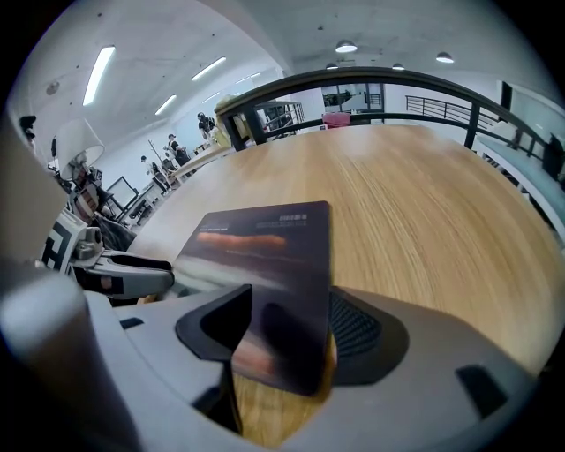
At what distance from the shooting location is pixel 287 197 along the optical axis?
0.703 ft

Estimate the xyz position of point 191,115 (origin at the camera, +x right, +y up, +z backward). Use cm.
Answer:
(-376.2, 418.4, -367.4)

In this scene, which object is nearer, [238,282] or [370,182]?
[238,282]

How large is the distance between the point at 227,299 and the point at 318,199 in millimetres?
168

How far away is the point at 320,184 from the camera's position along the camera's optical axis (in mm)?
214

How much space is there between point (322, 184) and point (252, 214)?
0.124 meters

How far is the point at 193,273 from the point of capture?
153mm

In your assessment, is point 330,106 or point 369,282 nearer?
point 369,282

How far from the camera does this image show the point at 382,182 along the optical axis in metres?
0.179

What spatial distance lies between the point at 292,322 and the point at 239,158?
56.5 centimetres

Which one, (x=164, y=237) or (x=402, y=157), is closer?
(x=402, y=157)

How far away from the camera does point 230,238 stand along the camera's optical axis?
0.179m

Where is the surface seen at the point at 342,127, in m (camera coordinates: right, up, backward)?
(0.233, 0.399, -0.468)

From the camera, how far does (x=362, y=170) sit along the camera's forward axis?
0.213m

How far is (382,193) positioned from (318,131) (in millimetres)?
481

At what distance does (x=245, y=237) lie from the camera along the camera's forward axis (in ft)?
0.571

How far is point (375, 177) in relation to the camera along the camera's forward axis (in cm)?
19.2

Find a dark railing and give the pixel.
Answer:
(397, 75)
